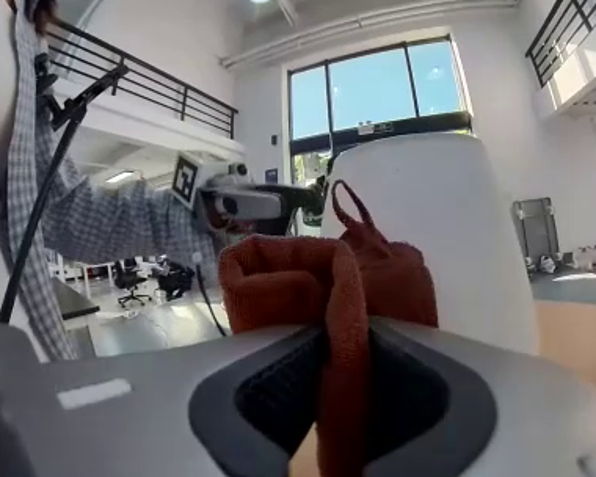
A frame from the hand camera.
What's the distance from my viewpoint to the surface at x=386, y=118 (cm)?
345.5

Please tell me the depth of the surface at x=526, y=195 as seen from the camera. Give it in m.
2.353

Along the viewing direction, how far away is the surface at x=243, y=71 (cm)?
454.2

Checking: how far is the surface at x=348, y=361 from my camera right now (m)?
0.093

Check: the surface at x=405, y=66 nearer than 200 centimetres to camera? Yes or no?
No

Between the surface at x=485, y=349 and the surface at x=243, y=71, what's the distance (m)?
5.946

